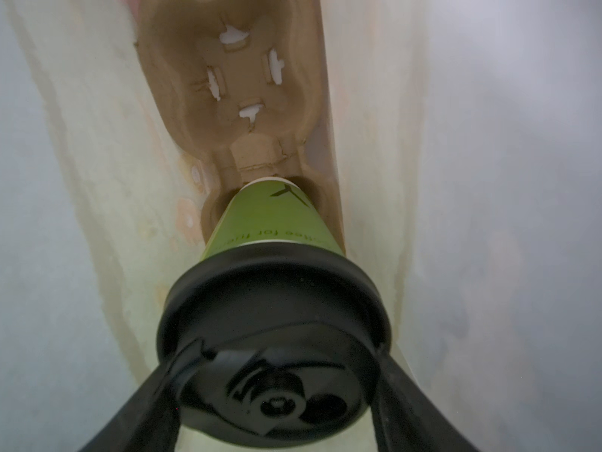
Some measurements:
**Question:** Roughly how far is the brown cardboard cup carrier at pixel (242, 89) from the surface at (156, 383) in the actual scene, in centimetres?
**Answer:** About 15.4 cm

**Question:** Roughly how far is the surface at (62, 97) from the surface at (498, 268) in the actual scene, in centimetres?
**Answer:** About 37.3 cm

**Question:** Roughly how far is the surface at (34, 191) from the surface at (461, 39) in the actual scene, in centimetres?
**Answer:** About 34.0 cm

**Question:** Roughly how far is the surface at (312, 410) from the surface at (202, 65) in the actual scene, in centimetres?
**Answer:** About 17.3 cm

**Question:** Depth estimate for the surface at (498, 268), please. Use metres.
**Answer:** About 0.239 m

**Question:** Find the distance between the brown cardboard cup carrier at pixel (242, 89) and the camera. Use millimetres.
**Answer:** About 158 mm

